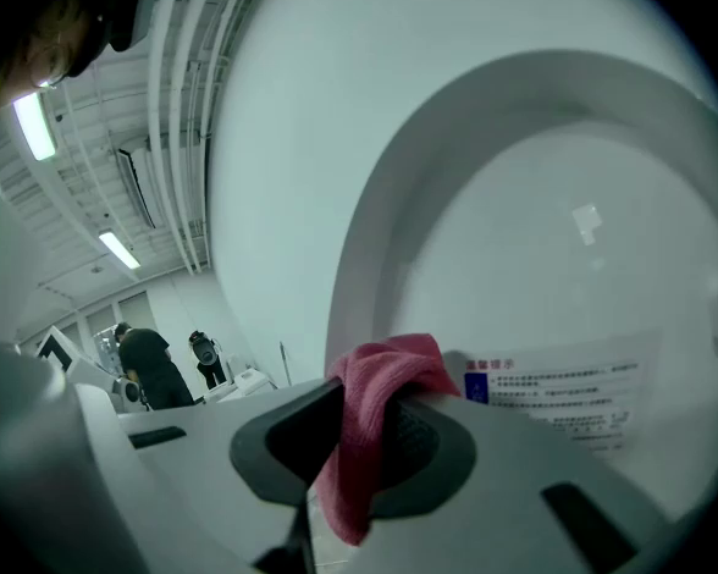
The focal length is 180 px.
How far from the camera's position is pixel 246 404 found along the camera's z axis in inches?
2.37

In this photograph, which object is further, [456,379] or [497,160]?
[456,379]

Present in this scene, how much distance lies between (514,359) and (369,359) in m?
0.099

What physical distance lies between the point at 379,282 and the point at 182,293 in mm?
4340

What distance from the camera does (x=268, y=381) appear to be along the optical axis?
26.40 inches

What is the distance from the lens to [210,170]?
114.8cm

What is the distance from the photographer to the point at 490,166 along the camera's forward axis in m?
0.096

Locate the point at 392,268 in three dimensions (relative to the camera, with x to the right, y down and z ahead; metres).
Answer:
(0.029, -0.016, 0.158)

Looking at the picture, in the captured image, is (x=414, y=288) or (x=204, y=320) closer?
(x=414, y=288)

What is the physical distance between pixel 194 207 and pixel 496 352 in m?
2.752

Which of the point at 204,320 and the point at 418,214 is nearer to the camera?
the point at 418,214

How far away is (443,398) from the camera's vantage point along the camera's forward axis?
72 mm

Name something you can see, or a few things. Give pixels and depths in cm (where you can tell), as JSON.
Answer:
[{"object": "cloth", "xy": [373, 409], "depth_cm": 7.9}, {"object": "lid", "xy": [548, 238]}]

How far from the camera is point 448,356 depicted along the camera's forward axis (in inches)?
5.14

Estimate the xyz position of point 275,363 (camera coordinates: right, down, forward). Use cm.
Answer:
(-65.4, 59.8, 130.2)

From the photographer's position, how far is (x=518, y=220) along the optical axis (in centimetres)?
9.1

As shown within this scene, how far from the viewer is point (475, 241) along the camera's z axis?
112 mm
